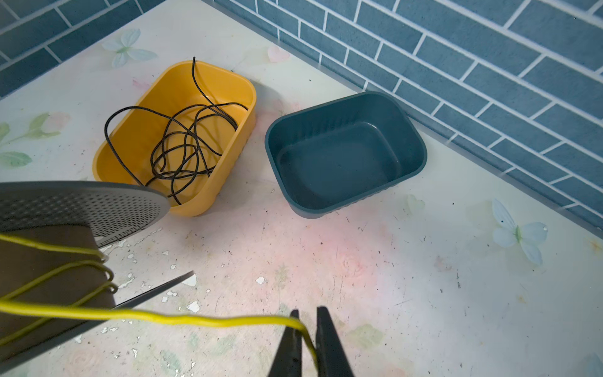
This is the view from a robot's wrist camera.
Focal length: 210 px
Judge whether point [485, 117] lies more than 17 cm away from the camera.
yep

